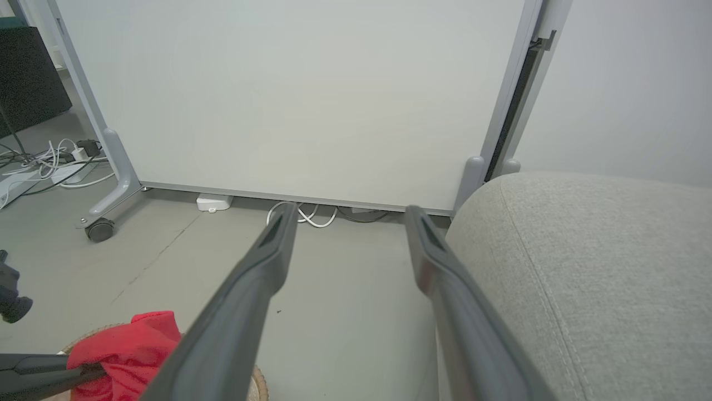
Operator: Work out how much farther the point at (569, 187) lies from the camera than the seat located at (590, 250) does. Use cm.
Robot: Taking the seat located at (590, 250) as the reference, the point at (569, 187) is farther away by 8.8 cm.
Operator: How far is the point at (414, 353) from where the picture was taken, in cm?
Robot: From the lens, the point at (414, 353) is about 50.2 cm away.
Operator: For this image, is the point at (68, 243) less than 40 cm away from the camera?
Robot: No
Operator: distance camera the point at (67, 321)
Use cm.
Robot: The point at (67, 321) lies at roughly 52.2 cm from the camera.
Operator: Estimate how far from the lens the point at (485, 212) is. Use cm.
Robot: The z-distance from the camera to the point at (485, 212) is 33.9 cm.
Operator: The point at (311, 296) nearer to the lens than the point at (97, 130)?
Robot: Yes
